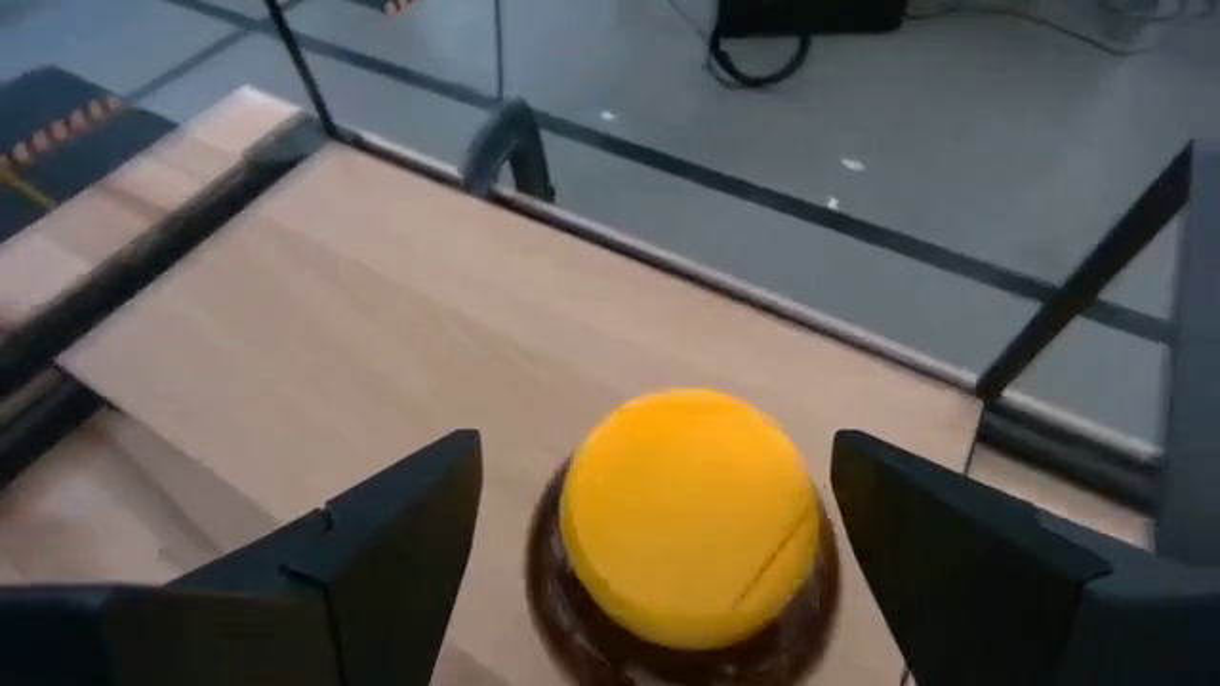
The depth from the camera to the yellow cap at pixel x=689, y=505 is 11.5cm.
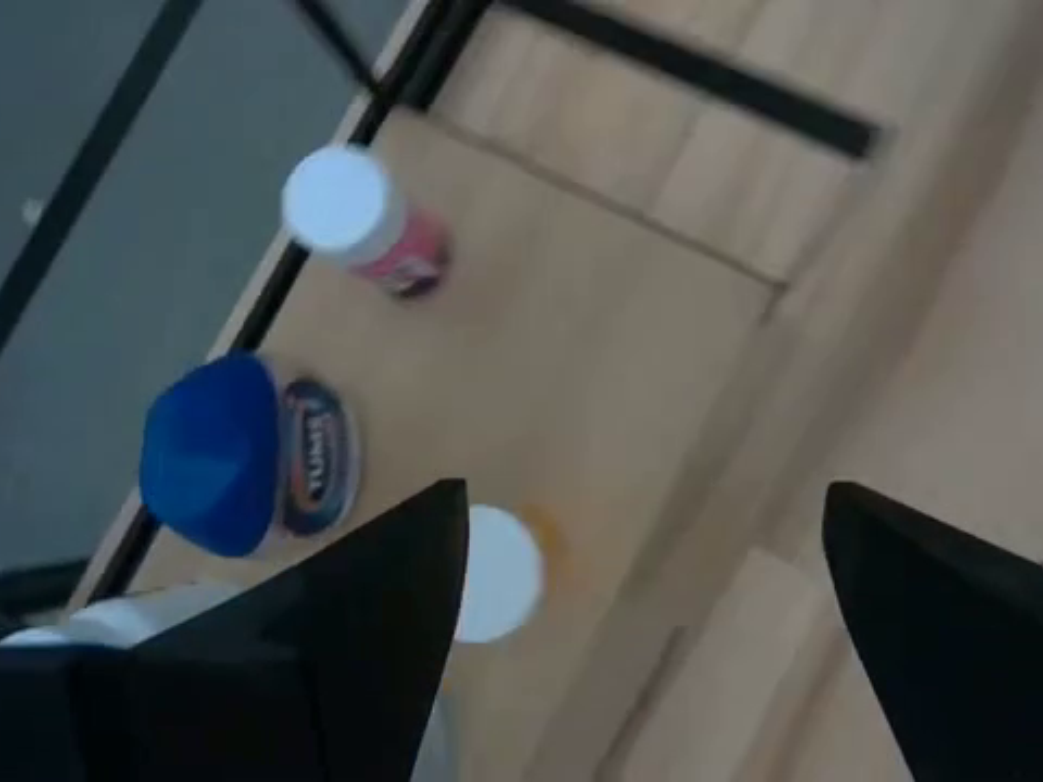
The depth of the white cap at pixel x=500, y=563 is 23.4cm.
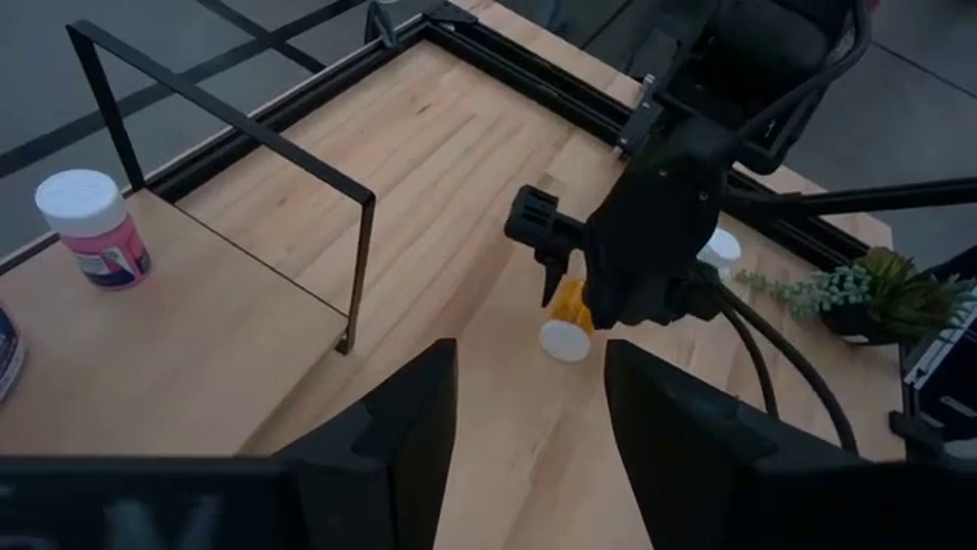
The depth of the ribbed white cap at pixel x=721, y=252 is 47.1cm.
